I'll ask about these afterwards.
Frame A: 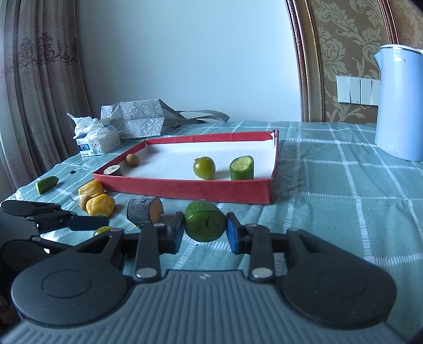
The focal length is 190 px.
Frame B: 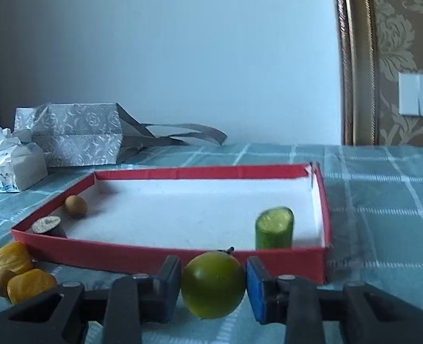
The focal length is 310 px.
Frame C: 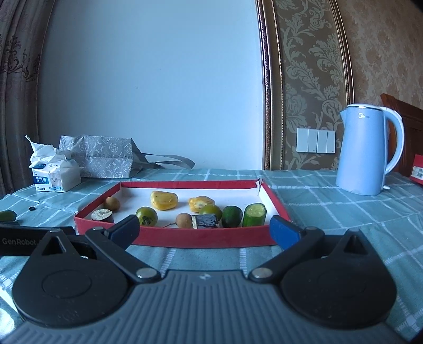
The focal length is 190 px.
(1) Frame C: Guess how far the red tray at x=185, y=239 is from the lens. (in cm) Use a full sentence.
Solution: The camera is separated from the red tray at x=185, y=239 by 23.7 cm.
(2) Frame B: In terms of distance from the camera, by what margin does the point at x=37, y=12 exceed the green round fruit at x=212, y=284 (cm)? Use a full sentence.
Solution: The range offset of the point at x=37, y=12 beyond the green round fruit at x=212, y=284 is 75.0 cm.
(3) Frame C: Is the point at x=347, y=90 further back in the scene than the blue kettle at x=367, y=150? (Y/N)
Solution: Y
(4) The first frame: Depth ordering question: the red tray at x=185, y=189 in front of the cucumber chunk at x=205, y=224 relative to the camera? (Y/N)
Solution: N
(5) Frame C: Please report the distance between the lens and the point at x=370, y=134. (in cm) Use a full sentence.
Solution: The point at x=370, y=134 is at a depth of 35.6 cm.
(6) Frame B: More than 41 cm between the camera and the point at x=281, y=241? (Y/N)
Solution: N
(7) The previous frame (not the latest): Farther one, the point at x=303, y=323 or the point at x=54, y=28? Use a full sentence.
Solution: Of the pair the point at x=303, y=323 and the point at x=54, y=28, the one farther out is the point at x=54, y=28.
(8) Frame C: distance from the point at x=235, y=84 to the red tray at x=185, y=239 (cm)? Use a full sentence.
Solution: The point at x=235, y=84 and the red tray at x=185, y=239 sit about 66.5 cm from each other.
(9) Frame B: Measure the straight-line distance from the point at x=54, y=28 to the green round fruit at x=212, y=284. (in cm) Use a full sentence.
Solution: As the crow flies, the point at x=54, y=28 to the green round fruit at x=212, y=284 is 105.0 cm.
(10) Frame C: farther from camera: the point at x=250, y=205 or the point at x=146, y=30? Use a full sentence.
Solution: Of the point at x=250, y=205 and the point at x=146, y=30, the more remote from the camera is the point at x=146, y=30.
